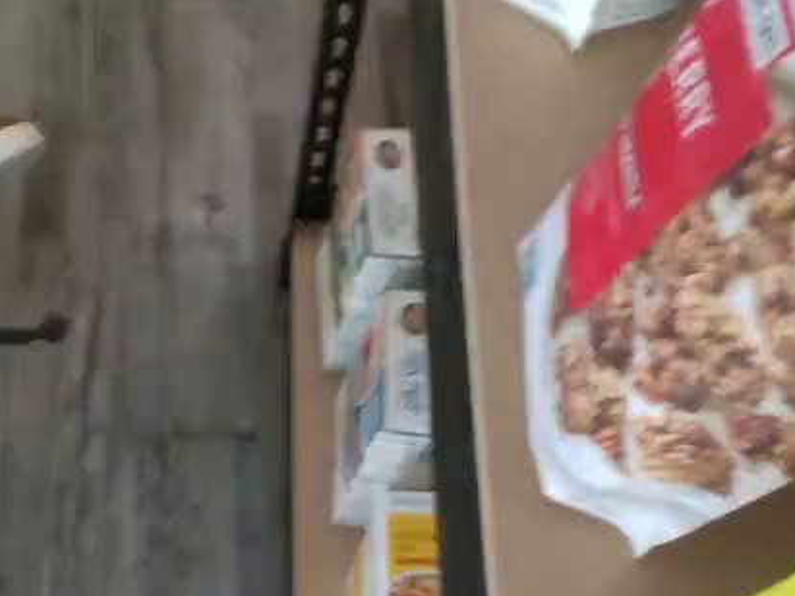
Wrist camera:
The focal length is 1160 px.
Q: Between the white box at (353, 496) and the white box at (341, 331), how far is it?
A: Close to 14.7 centimetres.
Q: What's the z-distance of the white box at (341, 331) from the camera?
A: The camera is 102.1 centimetres from the white box at (341, 331).
